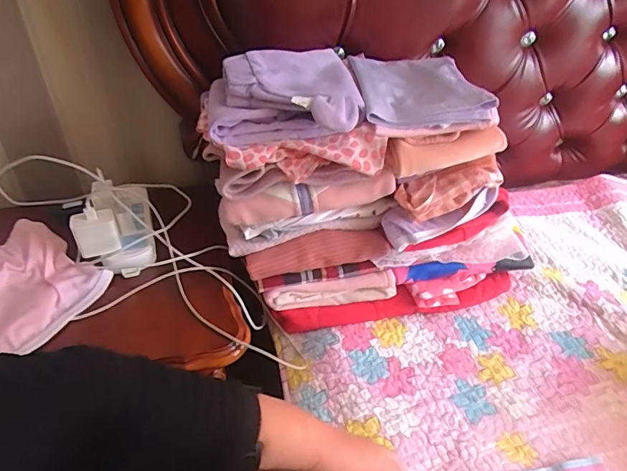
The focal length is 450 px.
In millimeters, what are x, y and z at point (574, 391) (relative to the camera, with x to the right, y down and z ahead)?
(352, 210, 609)

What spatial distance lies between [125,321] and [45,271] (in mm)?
132

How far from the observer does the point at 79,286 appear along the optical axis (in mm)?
590

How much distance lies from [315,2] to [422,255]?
1.605 ft

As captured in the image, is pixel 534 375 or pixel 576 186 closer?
pixel 534 375

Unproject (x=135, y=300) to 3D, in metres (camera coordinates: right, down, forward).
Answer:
(-0.232, 0.084, 0.588)

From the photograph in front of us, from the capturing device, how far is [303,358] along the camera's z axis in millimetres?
634

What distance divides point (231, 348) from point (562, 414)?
43.2cm

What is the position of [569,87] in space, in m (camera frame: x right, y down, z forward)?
(0.475, -0.275, 0.841)

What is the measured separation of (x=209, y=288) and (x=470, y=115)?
1.306 feet

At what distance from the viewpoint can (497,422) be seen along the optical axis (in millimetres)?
569

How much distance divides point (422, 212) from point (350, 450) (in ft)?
1.003

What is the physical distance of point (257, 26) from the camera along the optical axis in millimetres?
782

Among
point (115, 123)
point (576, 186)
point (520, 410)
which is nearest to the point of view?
point (520, 410)

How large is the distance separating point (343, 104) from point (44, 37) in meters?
0.597

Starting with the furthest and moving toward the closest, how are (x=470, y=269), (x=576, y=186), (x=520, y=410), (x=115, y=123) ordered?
(x=115, y=123) > (x=576, y=186) > (x=470, y=269) > (x=520, y=410)

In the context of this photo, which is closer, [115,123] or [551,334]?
[551,334]

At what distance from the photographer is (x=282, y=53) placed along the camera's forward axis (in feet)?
2.003

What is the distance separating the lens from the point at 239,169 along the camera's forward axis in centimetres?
52.9

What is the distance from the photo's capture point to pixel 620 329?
67.9 centimetres

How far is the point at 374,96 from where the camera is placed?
0.560m

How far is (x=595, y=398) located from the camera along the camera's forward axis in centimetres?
60.1

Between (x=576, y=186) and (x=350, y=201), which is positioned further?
(x=576, y=186)
